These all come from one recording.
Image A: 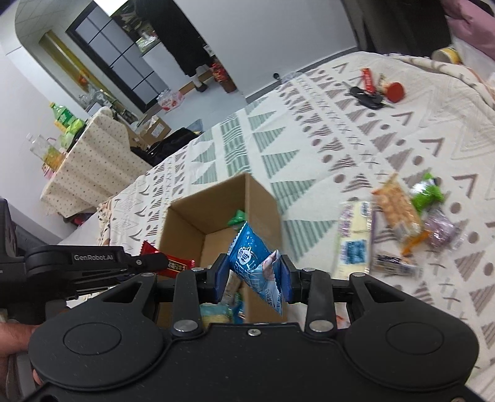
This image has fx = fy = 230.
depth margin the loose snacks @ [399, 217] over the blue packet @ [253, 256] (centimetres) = 9.4
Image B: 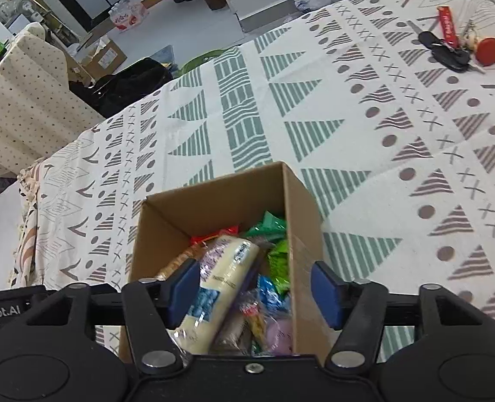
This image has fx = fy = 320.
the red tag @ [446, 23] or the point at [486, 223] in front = point at [486, 223]
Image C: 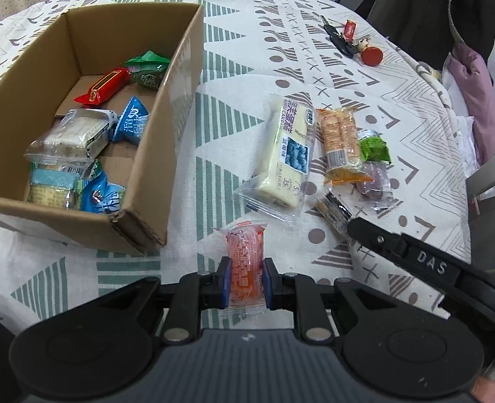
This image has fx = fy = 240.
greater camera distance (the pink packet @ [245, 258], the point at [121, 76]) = point at [121, 76]
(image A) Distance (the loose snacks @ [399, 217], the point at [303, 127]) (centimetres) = 26.7
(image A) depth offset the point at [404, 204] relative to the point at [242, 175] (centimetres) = -7.0
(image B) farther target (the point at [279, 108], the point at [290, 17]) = point at [290, 17]
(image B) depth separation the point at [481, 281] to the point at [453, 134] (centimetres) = 7.3
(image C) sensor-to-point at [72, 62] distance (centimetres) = 18.4
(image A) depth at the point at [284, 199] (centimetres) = 36.5
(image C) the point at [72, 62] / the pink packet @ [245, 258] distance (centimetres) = 27.5
